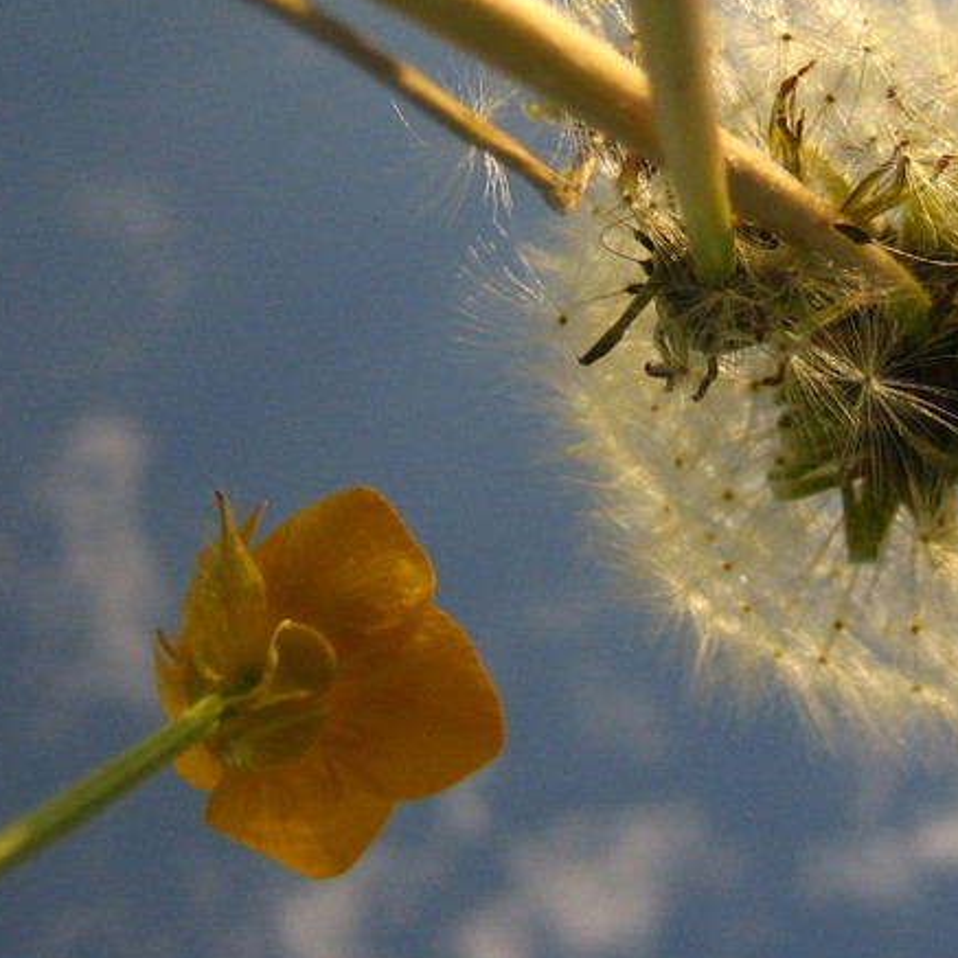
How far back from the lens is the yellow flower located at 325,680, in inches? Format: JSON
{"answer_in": 3.6}
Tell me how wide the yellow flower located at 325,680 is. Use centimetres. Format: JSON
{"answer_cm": 2.2}
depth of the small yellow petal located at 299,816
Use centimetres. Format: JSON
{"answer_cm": 9.6}
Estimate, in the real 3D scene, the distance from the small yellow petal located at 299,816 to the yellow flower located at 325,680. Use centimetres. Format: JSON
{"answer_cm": 1.0}
